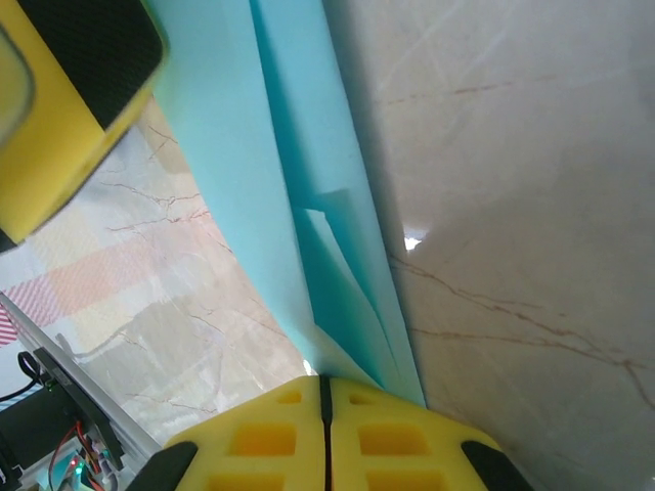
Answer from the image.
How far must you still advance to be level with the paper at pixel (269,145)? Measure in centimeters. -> 0.6 cm
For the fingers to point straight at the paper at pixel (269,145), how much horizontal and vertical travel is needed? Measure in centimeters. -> 1.1 cm left / 5.7 cm up
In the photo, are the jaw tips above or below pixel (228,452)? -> above
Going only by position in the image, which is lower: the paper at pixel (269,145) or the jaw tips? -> the jaw tips
